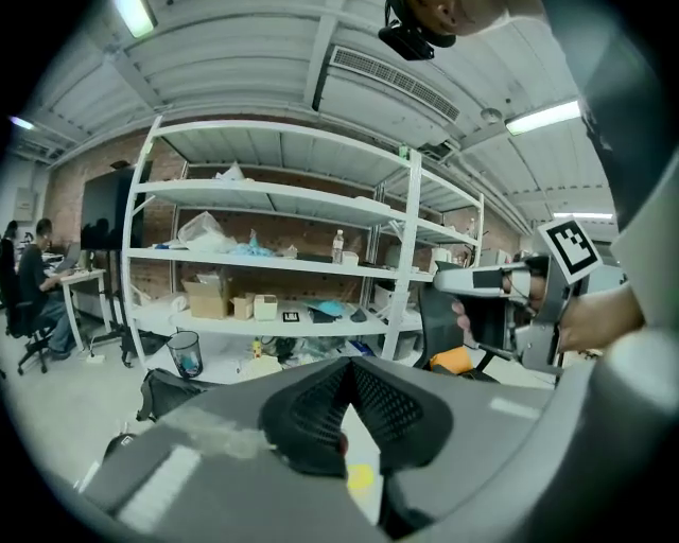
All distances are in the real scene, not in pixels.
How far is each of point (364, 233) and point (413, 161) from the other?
812 mm

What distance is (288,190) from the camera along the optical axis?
2.599ft

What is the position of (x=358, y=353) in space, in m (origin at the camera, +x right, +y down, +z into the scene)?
(0.121, 0.701, 1.356)

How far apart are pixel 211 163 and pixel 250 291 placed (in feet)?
4.190

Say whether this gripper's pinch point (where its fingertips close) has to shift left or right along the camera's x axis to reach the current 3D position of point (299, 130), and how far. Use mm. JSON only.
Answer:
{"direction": "left", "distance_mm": 276}

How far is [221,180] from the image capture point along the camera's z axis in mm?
679

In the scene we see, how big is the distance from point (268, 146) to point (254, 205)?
461mm

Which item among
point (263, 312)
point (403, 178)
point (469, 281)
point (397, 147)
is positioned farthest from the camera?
point (397, 147)

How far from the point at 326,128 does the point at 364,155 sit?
0.837 m

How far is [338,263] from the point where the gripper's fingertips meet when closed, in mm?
935

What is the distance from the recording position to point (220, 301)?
2.670 ft

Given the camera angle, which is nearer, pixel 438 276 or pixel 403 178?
pixel 438 276

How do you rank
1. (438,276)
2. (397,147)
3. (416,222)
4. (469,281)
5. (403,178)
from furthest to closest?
(397,147), (403,178), (416,222), (438,276), (469,281)

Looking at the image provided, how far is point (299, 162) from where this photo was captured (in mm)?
1163

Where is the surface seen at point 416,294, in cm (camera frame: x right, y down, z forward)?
(89.3, 22.9, 189.0)

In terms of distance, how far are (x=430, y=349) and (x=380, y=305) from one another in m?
0.795

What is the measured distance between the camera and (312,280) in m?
1.565

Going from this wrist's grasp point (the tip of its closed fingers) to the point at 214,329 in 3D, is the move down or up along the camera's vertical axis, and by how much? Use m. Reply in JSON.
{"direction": "down", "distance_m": 0.267}

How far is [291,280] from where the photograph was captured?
1503 mm

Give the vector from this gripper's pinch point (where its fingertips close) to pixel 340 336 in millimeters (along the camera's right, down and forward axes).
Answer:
(-53, 544, 1402)

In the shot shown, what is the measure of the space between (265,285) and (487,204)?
11.317 feet

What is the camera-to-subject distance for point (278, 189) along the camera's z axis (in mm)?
778

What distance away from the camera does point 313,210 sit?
1217 millimetres

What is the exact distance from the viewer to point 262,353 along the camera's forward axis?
3.849 feet

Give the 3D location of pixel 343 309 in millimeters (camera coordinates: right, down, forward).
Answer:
(-10, 246, 1169)

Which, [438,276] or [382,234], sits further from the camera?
[382,234]
